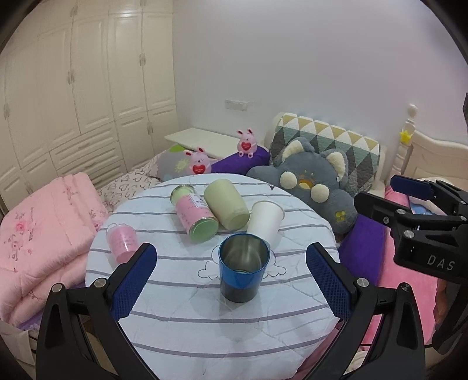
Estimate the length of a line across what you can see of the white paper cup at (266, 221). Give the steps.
Physical size ≈ 6.4 cm
Edges: (250, 216), (280, 226)
Apparent size = √((280 - 250)² + (226 - 216)²) = 32 px
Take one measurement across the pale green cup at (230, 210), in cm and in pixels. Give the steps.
Physical size ≈ 12.2 cm
Edges: (211, 182), (242, 227)
Apparent size = √((242 - 211)² + (227 - 182)²) = 55 px
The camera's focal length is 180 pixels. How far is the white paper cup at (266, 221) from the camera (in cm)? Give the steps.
Depth = focal length × physical size / apparent size = 180 × 6.4 / 32 = 36.0 cm
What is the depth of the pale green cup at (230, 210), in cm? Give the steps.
Depth = focal length × physical size / apparent size = 180 × 12.2 / 55 = 39.9 cm
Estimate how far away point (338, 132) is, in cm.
86.5
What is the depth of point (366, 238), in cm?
50.0
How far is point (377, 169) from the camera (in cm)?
71.3
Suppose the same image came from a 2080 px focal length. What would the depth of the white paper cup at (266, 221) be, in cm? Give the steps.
Depth = focal length × physical size / apparent size = 2080 × 6.4 / 32 = 416.0 cm
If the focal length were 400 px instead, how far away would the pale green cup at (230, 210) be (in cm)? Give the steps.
Depth = focal length × physical size / apparent size = 400 × 12.2 / 55 = 88.7 cm
